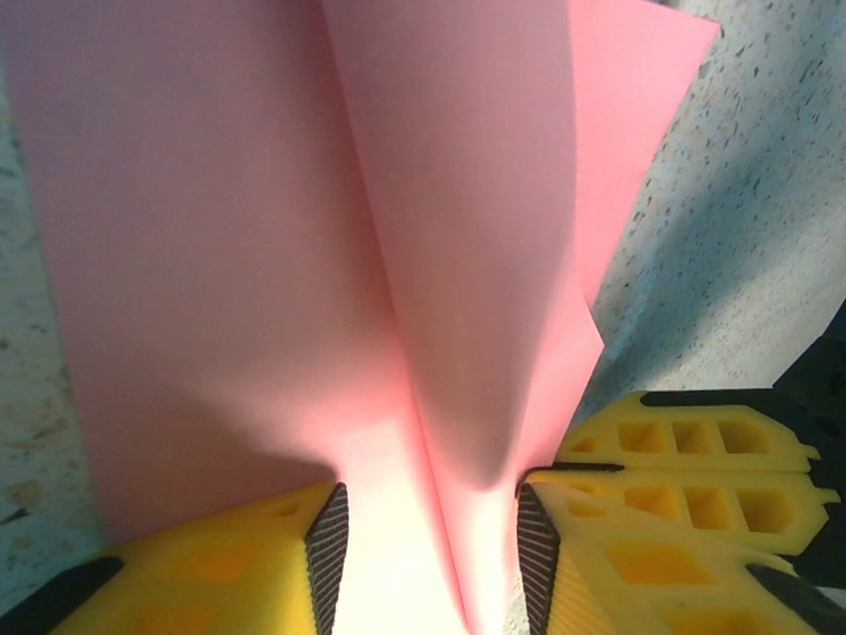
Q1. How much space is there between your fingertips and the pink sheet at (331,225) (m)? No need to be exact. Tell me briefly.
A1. From the fingertips, the distance to the pink sheet at (331,225) comes to 0.06 m.

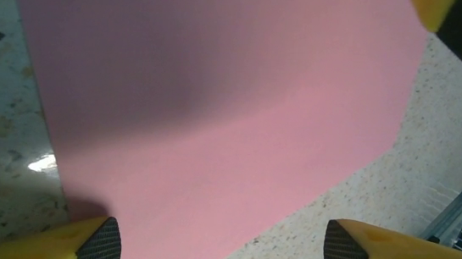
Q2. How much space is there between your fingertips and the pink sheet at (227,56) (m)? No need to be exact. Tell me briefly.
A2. From the fingertips, the distance to the pink sheet at (227,56) comes to 0.05 m.

